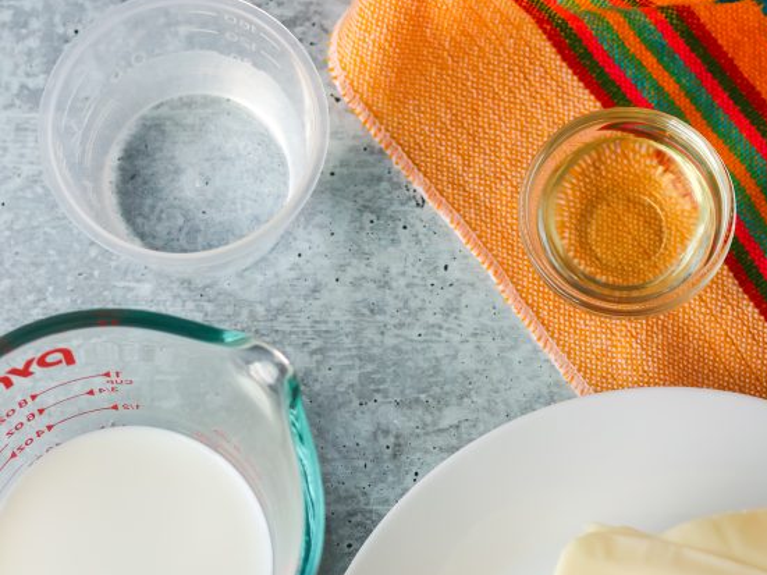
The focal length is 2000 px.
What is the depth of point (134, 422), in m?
0.536
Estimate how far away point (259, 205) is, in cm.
55.7
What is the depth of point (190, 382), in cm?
52.8
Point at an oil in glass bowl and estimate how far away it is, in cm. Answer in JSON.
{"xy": [627, 210], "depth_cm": 55.2}
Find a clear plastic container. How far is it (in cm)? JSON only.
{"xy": [183, 132], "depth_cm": 56.1}
